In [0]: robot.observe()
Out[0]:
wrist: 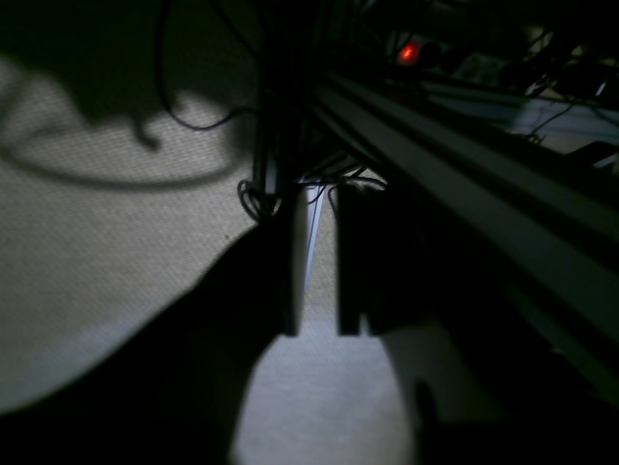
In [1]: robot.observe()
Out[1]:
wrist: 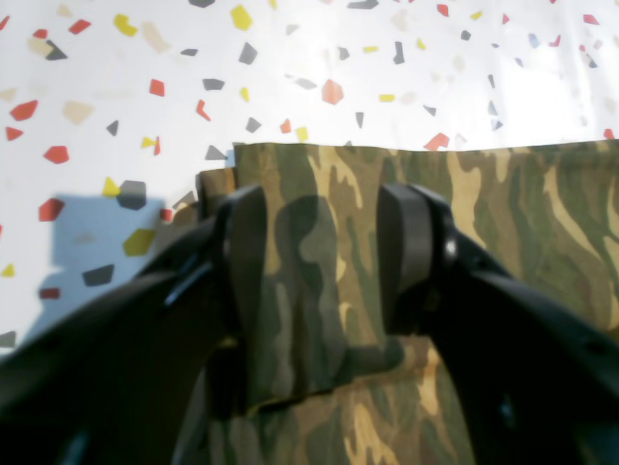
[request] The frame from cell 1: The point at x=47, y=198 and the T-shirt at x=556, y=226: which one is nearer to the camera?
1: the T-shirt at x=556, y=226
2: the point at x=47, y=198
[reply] 2
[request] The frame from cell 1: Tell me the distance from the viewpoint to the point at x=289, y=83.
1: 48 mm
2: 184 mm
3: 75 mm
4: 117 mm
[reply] 2
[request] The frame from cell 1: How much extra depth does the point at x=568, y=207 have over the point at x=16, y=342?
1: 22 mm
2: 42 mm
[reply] 2
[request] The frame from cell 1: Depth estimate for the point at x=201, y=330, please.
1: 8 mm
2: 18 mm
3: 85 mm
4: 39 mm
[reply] 3
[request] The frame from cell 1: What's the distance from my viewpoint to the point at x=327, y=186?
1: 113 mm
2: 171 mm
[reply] 2
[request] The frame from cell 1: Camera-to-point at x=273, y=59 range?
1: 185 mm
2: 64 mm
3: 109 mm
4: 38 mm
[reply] 1
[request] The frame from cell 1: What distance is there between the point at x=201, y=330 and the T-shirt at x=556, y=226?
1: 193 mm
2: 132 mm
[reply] 1
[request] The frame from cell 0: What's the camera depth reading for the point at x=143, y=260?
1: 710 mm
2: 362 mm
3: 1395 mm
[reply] 1
